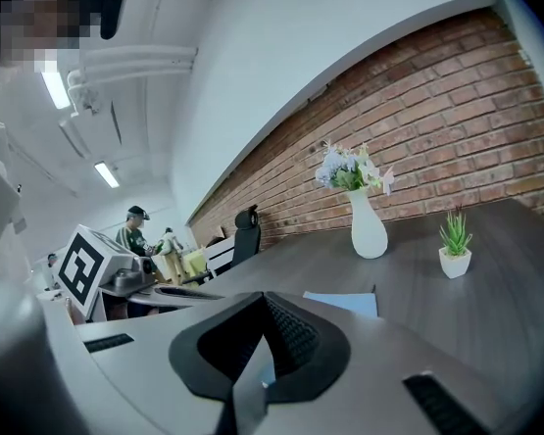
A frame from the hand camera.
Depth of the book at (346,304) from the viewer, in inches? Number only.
9.9
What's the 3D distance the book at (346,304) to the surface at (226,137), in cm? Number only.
121.6
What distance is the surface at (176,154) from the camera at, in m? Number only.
2.262
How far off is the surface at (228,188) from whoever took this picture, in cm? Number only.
152.1
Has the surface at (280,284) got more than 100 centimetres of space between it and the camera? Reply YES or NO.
NO
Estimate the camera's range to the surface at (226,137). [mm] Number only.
1034
